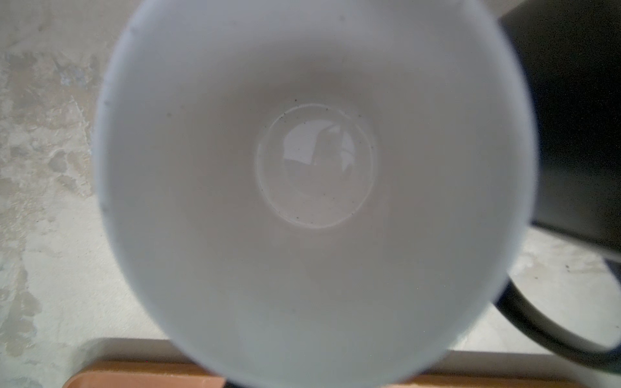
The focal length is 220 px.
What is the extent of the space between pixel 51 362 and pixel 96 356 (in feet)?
0.131

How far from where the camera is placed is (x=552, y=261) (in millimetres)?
133

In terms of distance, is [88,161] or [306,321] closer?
[306,321]

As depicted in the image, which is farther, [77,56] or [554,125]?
[77,56]

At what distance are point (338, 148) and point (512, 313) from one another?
0.104 m

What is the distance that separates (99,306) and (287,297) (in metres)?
0.171

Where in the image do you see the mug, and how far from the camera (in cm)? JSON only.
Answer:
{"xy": [312, 168], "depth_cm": 12.3}

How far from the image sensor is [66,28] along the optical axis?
128mm

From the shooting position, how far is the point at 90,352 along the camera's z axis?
0.164 meters

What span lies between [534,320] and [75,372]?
0.960 ft

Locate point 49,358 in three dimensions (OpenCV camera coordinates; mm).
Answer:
(-192, 124, 168)

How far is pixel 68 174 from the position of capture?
14.3 cm

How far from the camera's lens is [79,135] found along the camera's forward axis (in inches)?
5.44

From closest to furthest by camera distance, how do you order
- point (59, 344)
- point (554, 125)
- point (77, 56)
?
point (554, 125) < point (77, 56) < point (59, 344)

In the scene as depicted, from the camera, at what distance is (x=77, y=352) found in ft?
0.542

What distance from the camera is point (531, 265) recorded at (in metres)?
0.134

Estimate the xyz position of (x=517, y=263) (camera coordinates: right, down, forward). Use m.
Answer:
(0.137, 0.044, 0.135)

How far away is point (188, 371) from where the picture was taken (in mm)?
151
